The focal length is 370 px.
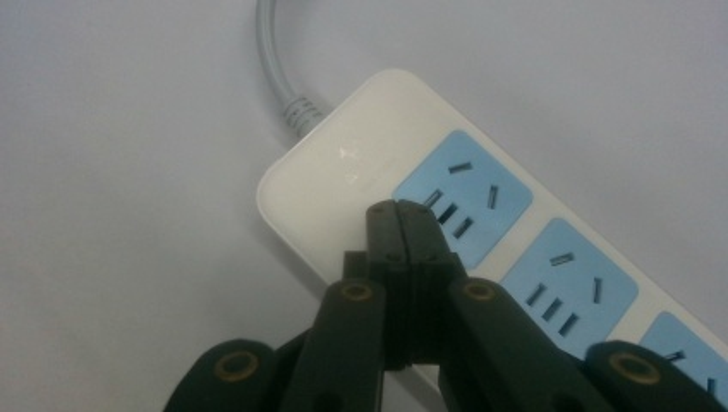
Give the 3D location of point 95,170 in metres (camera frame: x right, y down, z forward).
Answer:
(-0.104, -0.014, 0.144)

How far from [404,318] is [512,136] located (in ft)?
0.360

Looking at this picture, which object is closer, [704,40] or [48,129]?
[48,129]

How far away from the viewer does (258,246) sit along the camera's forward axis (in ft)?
0.462

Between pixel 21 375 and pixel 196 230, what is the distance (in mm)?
73

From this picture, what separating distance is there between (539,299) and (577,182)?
0.221 feet

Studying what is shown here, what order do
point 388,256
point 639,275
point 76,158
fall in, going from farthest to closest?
point 76,158 > point 639,275 > point 388,256

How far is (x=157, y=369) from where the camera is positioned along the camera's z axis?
129mm

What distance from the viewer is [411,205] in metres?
0.115

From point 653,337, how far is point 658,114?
105 mm

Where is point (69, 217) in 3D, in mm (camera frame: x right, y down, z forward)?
(-110, 4, 139)

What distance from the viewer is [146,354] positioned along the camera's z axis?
13.0 centimetres

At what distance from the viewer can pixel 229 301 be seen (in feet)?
0.446

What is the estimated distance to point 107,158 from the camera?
145 millimetres

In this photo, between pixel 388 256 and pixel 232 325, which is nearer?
pixel 388 256

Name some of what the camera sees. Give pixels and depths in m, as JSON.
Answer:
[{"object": "power strip", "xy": [361, 172], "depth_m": 0.119}]

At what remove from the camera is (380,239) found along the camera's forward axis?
0.083m

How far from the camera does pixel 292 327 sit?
135mm
